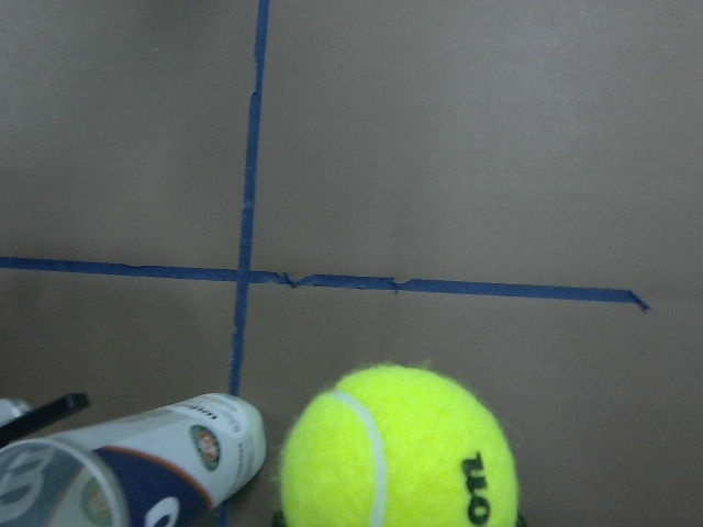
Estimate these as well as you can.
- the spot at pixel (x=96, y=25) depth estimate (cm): 47.4
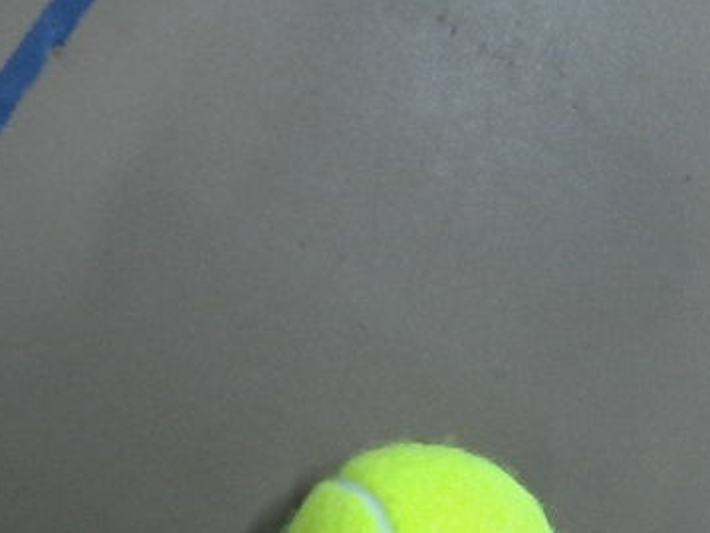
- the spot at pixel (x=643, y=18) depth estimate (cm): 27.5
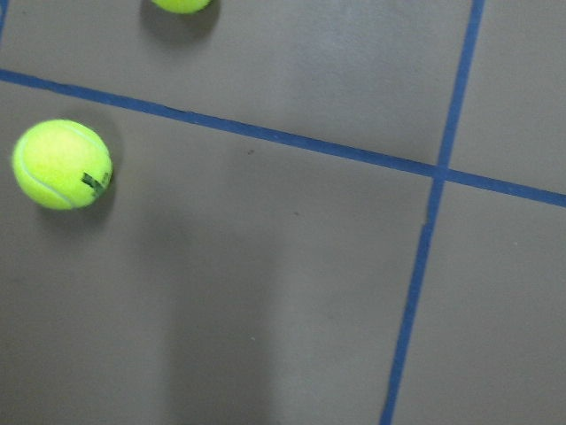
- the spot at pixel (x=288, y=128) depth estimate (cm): 35.0
